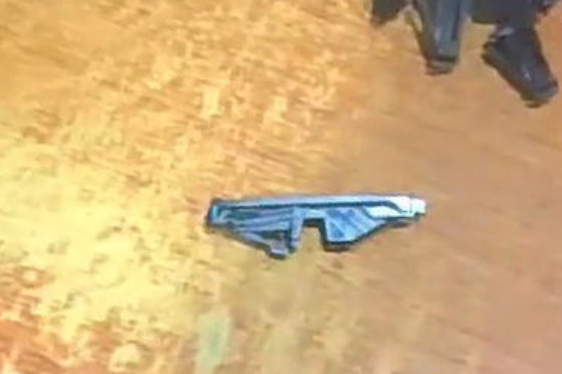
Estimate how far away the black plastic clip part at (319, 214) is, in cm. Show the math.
Endpoints: (204, 222), (425, 214)
True span ≈ 8.5 cm
Apparent span = √((425 - 204)² + (222 - 214)²) = 221 px
Focal length ≈ 950 px
Depth = focal length × true span / apparent span = 950 × 8.5 / 221 = 36.5 cm
